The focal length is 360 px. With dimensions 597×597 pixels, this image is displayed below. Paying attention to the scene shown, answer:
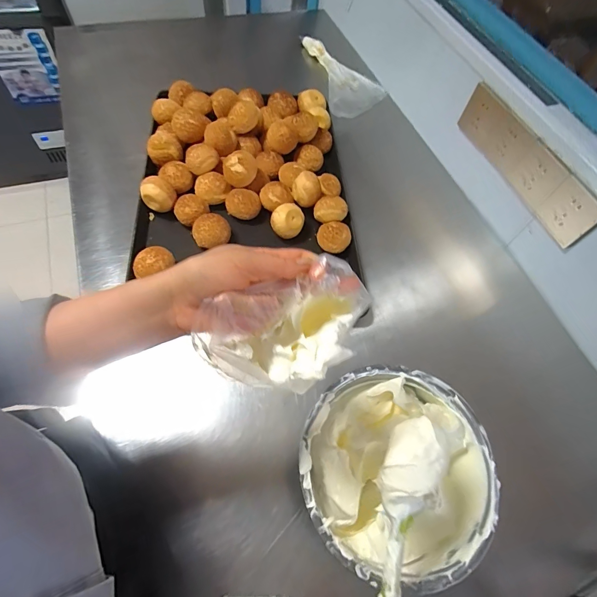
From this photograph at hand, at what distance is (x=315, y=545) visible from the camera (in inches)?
18.10

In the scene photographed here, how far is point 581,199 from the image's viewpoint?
0.55 metres

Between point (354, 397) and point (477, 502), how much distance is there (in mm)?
185

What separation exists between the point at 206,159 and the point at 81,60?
644 mm

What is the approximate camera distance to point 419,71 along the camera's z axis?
0.90m

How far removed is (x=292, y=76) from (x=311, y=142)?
1.459 ft

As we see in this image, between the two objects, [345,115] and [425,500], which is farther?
[345,115]

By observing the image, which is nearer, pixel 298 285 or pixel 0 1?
pixel 298 285

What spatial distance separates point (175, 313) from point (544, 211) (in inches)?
25.35

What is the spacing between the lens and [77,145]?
0.72 metres

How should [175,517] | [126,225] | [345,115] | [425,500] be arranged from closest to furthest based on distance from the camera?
1. [425,500]
2. [175,517]
3. [126,225]
4. [345,115]

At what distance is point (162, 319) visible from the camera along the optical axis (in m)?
0.26

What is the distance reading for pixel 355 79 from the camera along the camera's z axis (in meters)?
0.89

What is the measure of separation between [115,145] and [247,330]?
2.210ft

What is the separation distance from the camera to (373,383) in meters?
0.50

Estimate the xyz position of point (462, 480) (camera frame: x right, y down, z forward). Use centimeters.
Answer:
(20.7, 23.0, 45.1)

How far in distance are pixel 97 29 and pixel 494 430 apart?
4.597 feet

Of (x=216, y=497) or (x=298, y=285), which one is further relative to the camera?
(x=216, y=497)

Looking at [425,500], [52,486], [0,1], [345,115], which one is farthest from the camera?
[0,1]

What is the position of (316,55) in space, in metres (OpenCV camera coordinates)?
(0.047, -0.625, 0.918)

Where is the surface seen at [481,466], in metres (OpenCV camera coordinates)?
(0.227, 0.209, 0.442)

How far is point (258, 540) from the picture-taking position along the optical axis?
45.4 centimetres

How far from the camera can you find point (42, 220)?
1.50m
